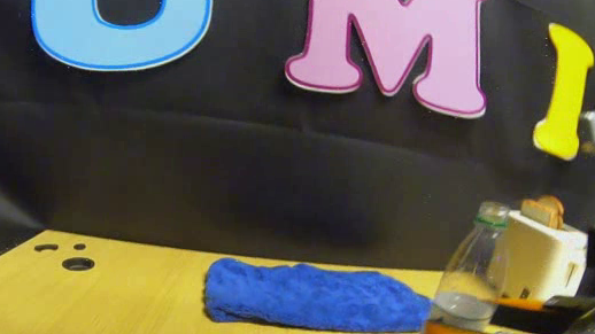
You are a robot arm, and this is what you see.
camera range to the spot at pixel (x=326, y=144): 59 cm
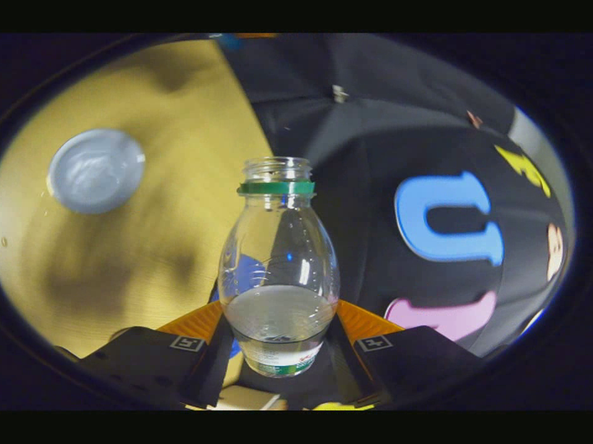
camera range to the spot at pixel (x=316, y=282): 9 cm
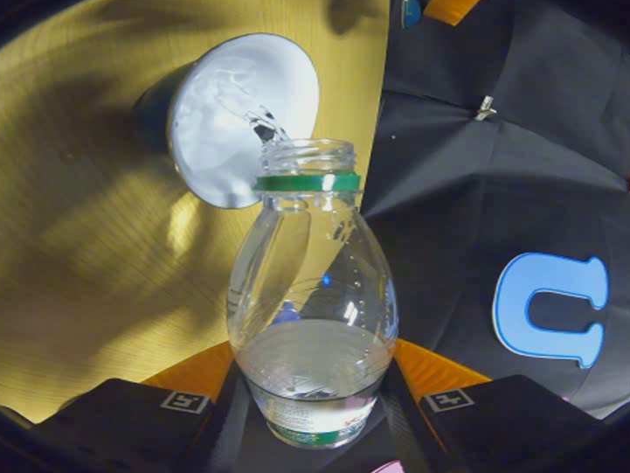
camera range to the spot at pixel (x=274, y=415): 10 cm
